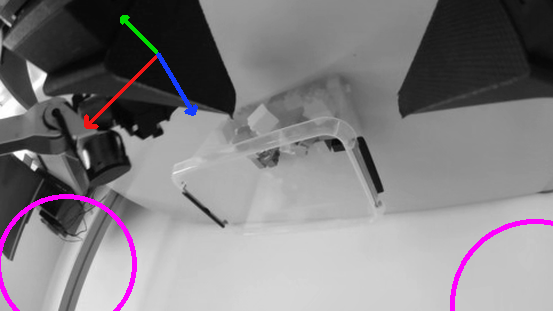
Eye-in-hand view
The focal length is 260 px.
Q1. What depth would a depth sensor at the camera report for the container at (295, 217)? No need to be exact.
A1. The container at (295, 217) sits about 41 centimeters away.

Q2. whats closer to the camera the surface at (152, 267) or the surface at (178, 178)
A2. The surface at (178, 178) is nearer.

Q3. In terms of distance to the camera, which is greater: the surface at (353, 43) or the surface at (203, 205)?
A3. I'd go with the surface at (203, 205).

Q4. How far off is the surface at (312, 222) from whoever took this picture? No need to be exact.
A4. About 39 centimeters.

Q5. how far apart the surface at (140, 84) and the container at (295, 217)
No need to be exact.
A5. I'd say 38 centimeters.

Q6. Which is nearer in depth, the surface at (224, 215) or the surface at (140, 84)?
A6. The closer one is the surface at (140, 84).

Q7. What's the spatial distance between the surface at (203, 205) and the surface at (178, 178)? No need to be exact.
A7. That's roughly 6 centimeters.

